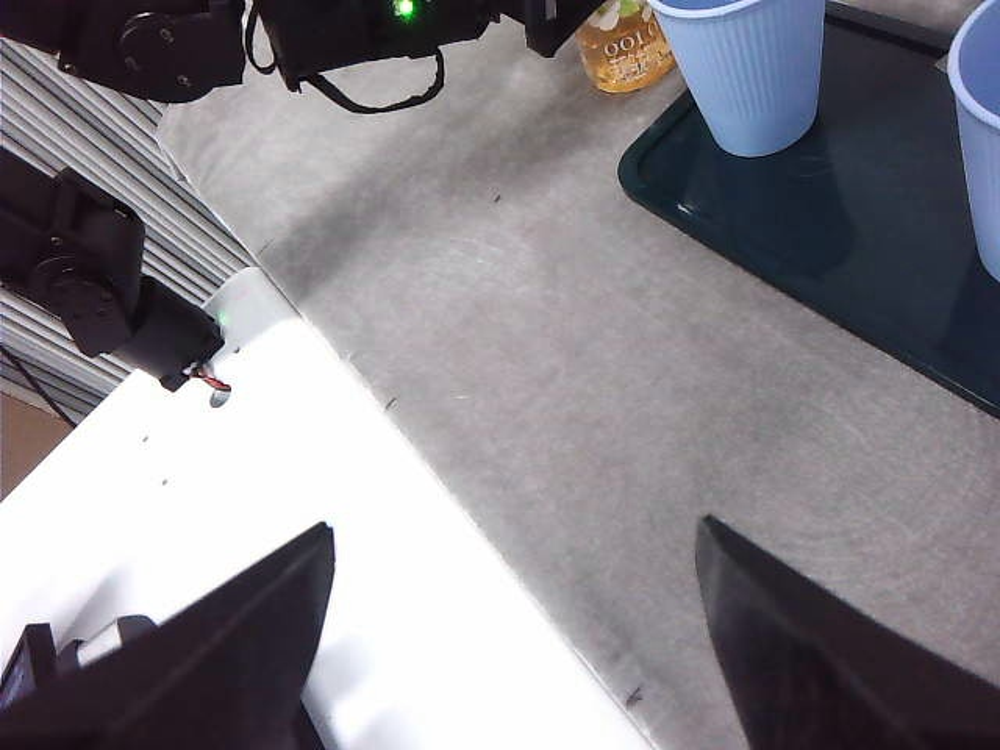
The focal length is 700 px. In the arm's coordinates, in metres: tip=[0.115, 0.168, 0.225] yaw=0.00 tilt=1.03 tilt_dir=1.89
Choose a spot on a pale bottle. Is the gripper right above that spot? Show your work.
Pale bottle: pixel (625, 53)
Going straight down, the gripper lands at: (757, 708)
Offset right in the image ≈ -0.003 m
Offset up in the image ≈ 0.362 m
Image right, in the arm's axes = (cos(yaw), sin(yaw)) = (cos(0.00), sin(0.00)) = (1.000, 0.000)
Image up, in the arm's axes = (-sin(yaw), cos(yaw)) = (0.000, 1.000)
Move = offset right × image right + offset up × image up = -0.003 × (1.000, 0.000) + 0.362 × (0.000, 1.000) = (-0.003, 0.362) m
Goal = tip + move = (0.115, 0.168) + (-0.003, 0.362) = (0.112, 0.530) m
Length of the move = √((-0.003)² + 0.362²) = 0.362 m
Lined up (within 0.02 m)? 0.362 ≥ 0.02, so no
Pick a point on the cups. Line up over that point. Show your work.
Cups: pixel (749, 71)
Going straight down, the gripper lands at: (757, 708)
Offset right in the image ≈ 0.060 m
Offset up in the image ≈ 0.260 m
Image right, in the arm's axes = (cos(yaw), sin(yaw)) = (cos(0.00), sin(0.00)) = (1.000, 0.000)
Image up, in the arm's axes = (-sin(yaw), cos(yaw)) = (0.000, 1.000)
Move = offset right × image right + offset up × image up = 0.060 × (1.000, 0.000) + 0.260 × (0.000, 1.000) = (0.060, 0.260) m
Goal = tip + move = (0.115, 0.168) + (0.060, 0.260) = (0.175, 0.428) m
Length of the move = √(0.060² + 0.260²) = 0.267 m
Lined up already (within 0.02 m)? 0.267 ≥ 0.02, so no
